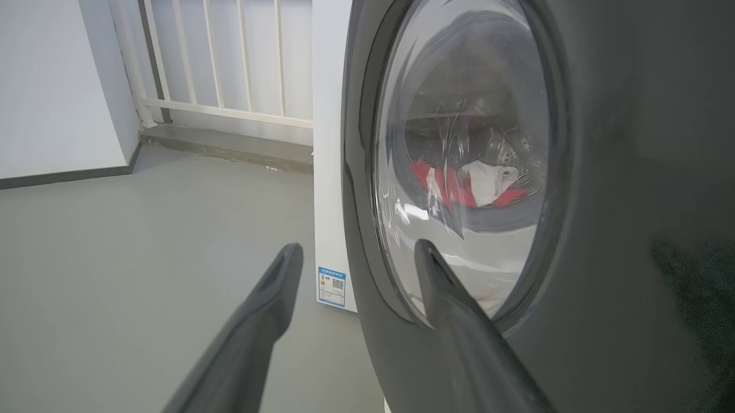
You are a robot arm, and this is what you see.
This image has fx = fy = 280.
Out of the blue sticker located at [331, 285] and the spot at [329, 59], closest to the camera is the spot at [329, 59].
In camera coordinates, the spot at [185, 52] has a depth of one hundred twelve centimetres.
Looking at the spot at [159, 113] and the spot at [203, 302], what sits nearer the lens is the spot at [203, 302].
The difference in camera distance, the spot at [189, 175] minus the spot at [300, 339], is sixty centimetres.
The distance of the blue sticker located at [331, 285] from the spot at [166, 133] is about one hundred twenty-two centimetres.
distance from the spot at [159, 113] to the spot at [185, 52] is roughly thirty-five centimetres
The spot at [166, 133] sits one hundred thirty centimetres from the camera.
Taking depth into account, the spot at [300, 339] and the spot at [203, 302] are twenty-five centimetres apart.
